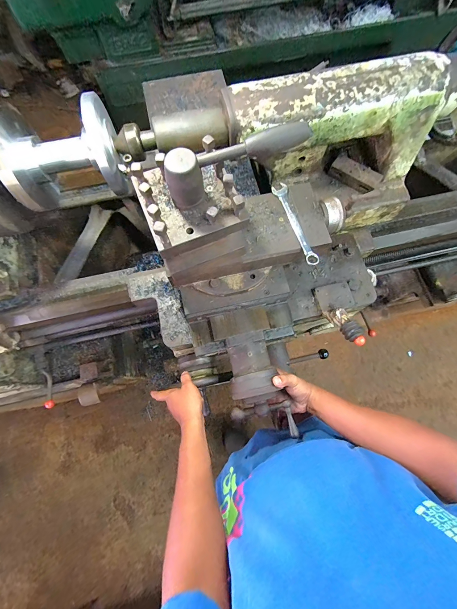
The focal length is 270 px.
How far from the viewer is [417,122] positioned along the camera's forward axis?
0.53 m

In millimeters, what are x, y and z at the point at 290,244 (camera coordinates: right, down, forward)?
(116, -113, 510)

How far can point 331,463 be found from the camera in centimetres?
38.3

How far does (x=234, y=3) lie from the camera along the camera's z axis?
56.02 inches

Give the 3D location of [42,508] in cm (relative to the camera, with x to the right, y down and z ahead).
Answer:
(-90.6, 99.3, 132.9)

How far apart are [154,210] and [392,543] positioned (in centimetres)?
43.9

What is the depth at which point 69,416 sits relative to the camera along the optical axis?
139.7 centimetres

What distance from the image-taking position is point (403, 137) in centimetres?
55.0

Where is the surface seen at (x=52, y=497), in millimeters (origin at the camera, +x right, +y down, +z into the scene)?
(-862, 947, 1335)

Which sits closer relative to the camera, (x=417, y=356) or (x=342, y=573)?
(x=342, y=573)

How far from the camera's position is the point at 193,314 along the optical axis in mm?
550

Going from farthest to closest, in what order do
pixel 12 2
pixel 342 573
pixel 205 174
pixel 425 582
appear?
pixel 12 2 → pixel 205 174 → pixel 342 573 → pixel 425 582

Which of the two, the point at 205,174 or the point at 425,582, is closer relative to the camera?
the point at 425,582

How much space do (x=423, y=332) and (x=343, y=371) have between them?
49.0 cm

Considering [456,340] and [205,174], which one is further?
[456,340]

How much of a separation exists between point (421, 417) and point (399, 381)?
19.2 centimetres

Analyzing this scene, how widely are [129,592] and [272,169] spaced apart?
68.15 inches

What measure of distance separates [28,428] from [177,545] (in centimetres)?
138.9

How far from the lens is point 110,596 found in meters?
1.19

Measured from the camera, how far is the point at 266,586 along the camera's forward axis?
250 millimetres

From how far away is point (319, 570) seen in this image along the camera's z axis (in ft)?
0.77

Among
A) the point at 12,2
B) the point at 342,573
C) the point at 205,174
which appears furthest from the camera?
the point at 12,2

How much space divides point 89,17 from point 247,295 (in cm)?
164.8
